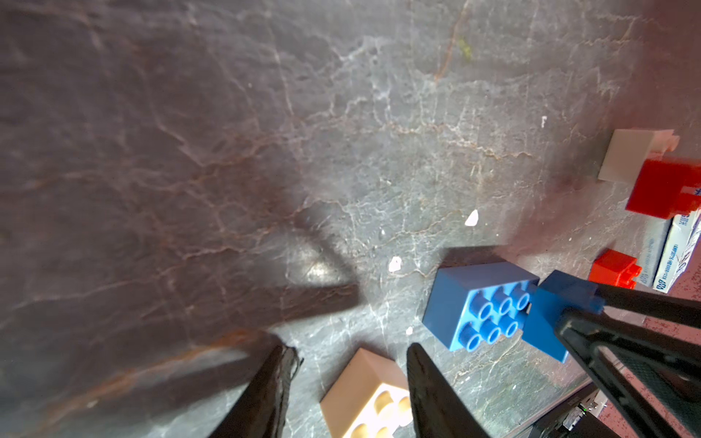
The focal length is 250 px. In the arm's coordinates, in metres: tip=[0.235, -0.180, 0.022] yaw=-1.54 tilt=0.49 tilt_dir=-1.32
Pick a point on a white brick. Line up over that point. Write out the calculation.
White brick: at (364, 394)
Spot straight below the gripper: (334, 333)
Offset right in the image: about 0.006 m
Offset up in the image: about -0.019 m
Image right, in the arm's axes = (cos(yaw), sin(yaw)) = (cos(-1.54), sin(-1.54)) = (0.031, -1.000)
Image up, in the arm's axes = (-sin(yaw), cos(yaw)) = (1.000, 0.031)
Move = offset right * image right + offset up * image up = 0.006 * (0.031, -1.000) + (-0.019) * (1.000, 0.031) = (-0.019, -0.007) m
New position = tip + move = (0.235, -0.180) + (-0.019, -0.007) = (0.216, -0.187) m
Distance to move = sqrt((-0.019)^2 + (-0.007)^2) = 0.02025 m
Lined up before the move (within 0.02 m)? 0.02025 >= 0.02, so no
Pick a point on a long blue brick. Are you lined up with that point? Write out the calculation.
Long blue brick: at (466, 303)
Spot straight below the gripper: (334, 333)
Offset right in the image: about 0.056 m
Offset up in the image: about 0.008 m
Image right, in the arm's axes = (cos(yaw), sin(yaw)) = (cos(-1.54), sin(-1.54)) = (0.031, -1.000)
Image up, in the arm's axes = (-sin(yaw), cos(yaw)) = (1.000, 0.031)
Move = offset right * image right + offset up * image up = 0.056 * (0.031, -1.000) + 0.008 * (1.000, 0.031) = (0.010, -0.056) m
New position = tip + move = (0.235, -0.180) + (0.010, -0.056) = (0.245, -0.236) m
Distance to move = sqrt(0.010^2 + (-0.056)^2) = 0.057 m
Lined up (within 0.02 m)? 0.057 >= 0.02, so no
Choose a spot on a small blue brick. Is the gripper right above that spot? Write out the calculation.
Small blue brick: at (549, 318)
Spot straight below the gripper: (334, 333)
Offset right in the image: about 0.104 m
Offset up in the image: about -0.008 m (measured parallel to the ground, though from here the point appears above the landing spot)
Image right, in the arm's axes = (cos(yaw), sin(yaw)) = (cos(-1.54), sin(-1.54)) = (0.031, -1.000)
Image up, in the arm's axes = (-sin(yaw), cos(yaw)) = (1.000, 0.031)
Move = offset right * image right + offset up * image up = 0.104 * (0.031, -1.000) + (-0.008) * (1.000, 0.031) = (-0.005, -0.104) m
New position = tip + move = (0.235, -0.180) + (-0.005, -0.104) = (0.230, -0.284) m
Distance to move = sqrt((-0.005)^2 + (-0.104)^2) = 0.104 m
Lined up (within 0.02 m)? 0.104 >= 0.02, so no
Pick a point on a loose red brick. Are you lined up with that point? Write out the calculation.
Loose red brick: at (612, 268)
Spot straight below the gripper: (334, 333)
Offset right in the image: about 0.267 m
Offset up in the image: about -0.038 m (measured parallel to the ground, though from here the point appears above the landing spot)
Image right, in the arm's axes = (cos(yaw), sin(yaw)) = (cos(-1.54), sin(-1.54)) = (0.031, -1.000)
Image up, in the arm's axes = (-sin(yaw), cos(yaw)) = (1.000, 0.031)
Move = offset right * image right + offset up * image up = 0.267 * (0.031, -1.000) + (-0.038) * (1.000, 0.031) = (-0.030, -0.268) m
New position = tip + move = (0.235, -0.180) + (-0.030, -0.268) = (0.205, -0.448) m
Distance to move = sqrt((-0.030)^2 + (-0.268)^2) = 0.270 m
Lined up (within 0.02 m)? 0.270 >= 0.02, so no
